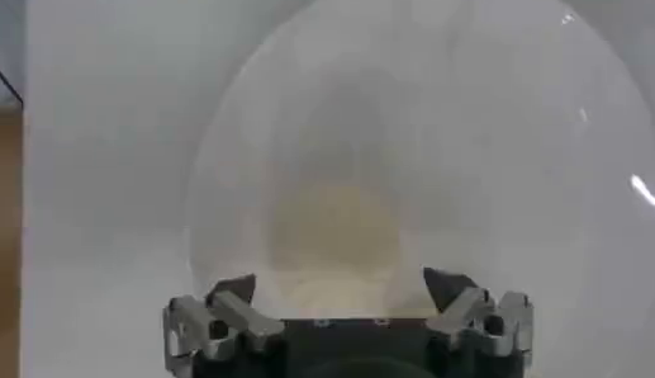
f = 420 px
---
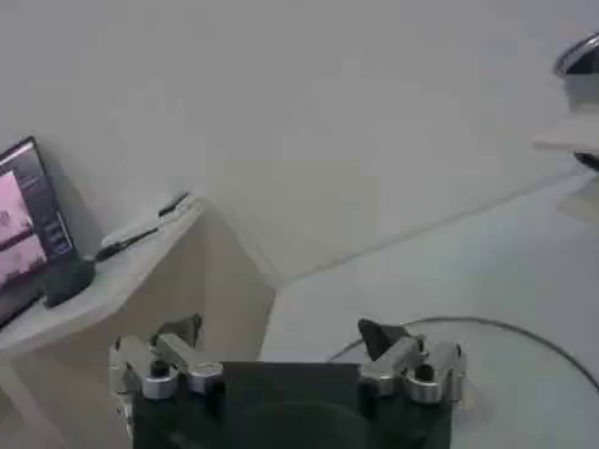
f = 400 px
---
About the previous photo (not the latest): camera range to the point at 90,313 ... 232 mm
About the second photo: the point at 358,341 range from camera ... 486 mm
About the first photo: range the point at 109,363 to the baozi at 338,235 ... 150 mm
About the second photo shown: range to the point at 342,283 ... 641 mm
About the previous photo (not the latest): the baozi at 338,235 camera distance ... 257 mm
